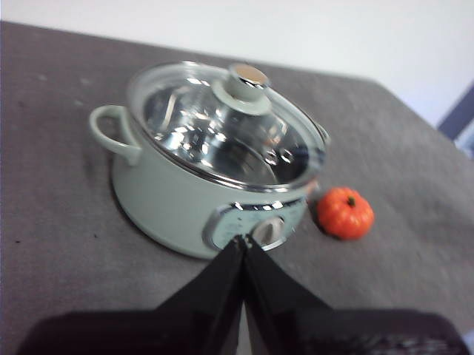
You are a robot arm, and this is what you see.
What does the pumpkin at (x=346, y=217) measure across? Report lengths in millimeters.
80 mm
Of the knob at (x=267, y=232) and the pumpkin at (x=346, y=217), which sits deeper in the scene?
the pumpkin
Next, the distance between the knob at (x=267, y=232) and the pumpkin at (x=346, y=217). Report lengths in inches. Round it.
7 in
